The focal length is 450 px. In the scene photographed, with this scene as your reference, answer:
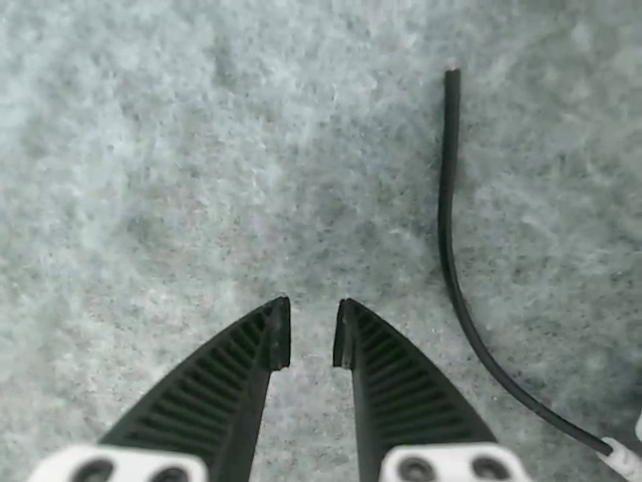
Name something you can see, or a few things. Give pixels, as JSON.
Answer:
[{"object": "thin black cable", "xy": [445, 230]}]

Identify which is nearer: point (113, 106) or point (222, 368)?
point (222, 368)

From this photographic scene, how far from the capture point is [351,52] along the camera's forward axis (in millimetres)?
120

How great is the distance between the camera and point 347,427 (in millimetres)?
147

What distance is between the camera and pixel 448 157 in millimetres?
125

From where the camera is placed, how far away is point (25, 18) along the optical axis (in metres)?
0.118

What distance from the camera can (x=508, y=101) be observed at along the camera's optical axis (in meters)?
0.123

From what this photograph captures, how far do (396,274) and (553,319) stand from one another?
4.9 centimetres

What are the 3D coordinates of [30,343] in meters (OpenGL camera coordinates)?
(-0.089, -0.033, -0.142)

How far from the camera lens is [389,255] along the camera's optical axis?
5.25 inches

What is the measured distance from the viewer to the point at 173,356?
0.467 ft

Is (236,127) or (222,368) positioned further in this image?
(236,127)

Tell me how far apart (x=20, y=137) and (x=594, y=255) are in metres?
0.166

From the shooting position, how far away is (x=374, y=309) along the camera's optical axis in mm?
138

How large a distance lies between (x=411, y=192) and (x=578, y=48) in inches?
2.20

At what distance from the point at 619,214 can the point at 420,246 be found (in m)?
0.056

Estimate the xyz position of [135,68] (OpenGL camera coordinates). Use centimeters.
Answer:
(-4.8, 4.4, -12.1)
